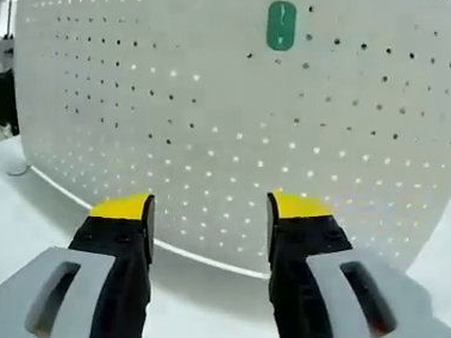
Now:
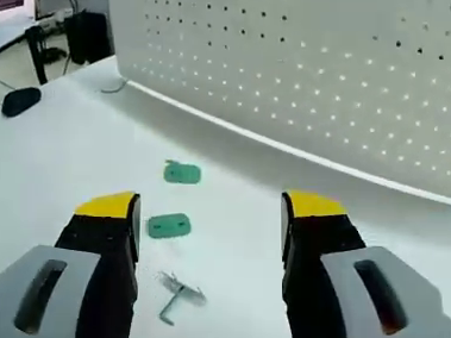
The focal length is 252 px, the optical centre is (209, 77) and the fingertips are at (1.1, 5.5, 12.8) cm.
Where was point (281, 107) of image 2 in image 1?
[173, 205]
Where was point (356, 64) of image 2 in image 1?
[248, 153]
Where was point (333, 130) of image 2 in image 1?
[228, 226]
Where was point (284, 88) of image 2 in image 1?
[175, 187]
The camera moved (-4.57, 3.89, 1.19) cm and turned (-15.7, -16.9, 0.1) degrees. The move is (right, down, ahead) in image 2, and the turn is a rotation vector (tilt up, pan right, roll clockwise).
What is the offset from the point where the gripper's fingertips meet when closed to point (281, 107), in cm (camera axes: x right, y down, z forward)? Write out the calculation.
Match in image 1: (173, 205)
Lens distortion: too large to triangulate
Estimated depth ≈ 30.9 cm
Right of the camera ≈ 9.1 cm
Down from the camera ≈ 3.8 cm
From the fingertips = (right, down, depth) − fingertips = (9.1, 3.8, 30.9) − (1.1, 5.5, 12.8) = (8.0, -1.7, 18.1) cm
Is that point where the fingertips would close? no
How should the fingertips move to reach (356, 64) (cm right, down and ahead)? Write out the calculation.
Match in image 1: (248, 153)
Lens distortion: too large to triangulate
Estimated depth ≈ 23.2 cm
Right of the camera ≈ 15.4 cm
Down from the camera ≈ -1.4 cm
From the fingertips = (right, down, depth) − fingertips = (15.4, -1.4, 23.2) − (1.1, 5.5, 12.8) = (14.3, -6.9, 10.4) cm
Is that point where the fingertips would close? no
